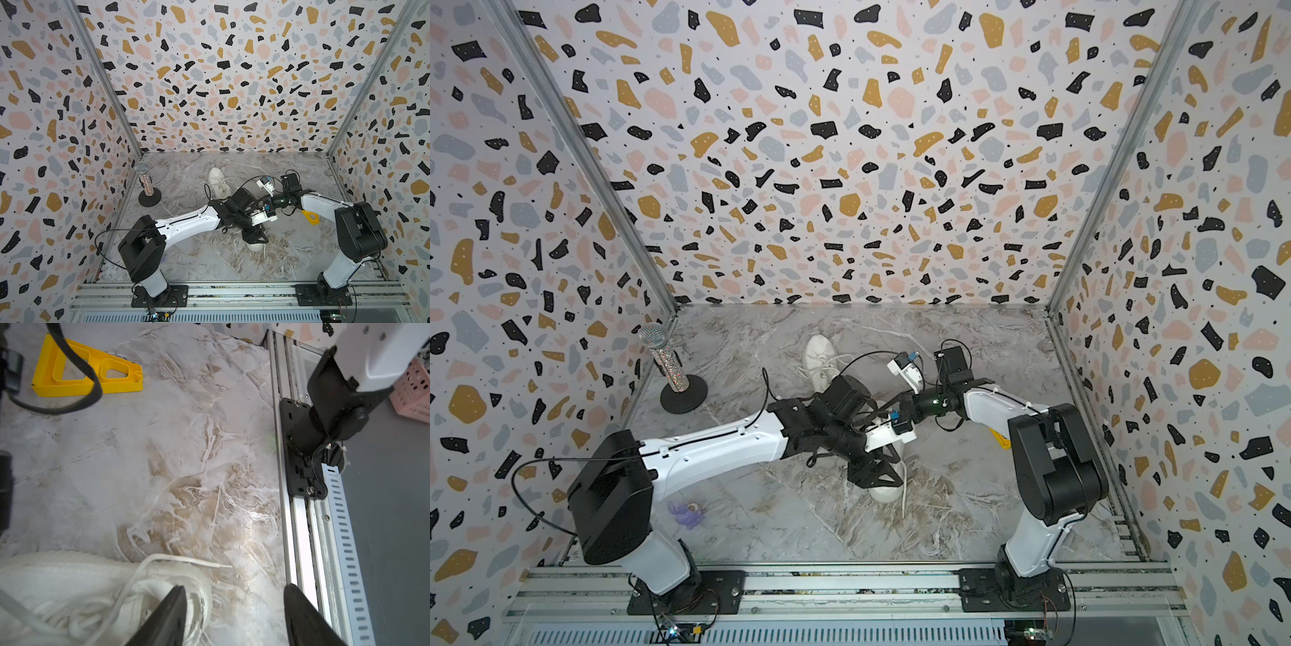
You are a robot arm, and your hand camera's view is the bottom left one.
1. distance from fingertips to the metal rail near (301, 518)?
around 22.8 centimeters
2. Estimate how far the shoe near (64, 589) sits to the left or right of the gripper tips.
left by 14.4 centimeters
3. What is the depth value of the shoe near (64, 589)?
around 15.3 centimeters
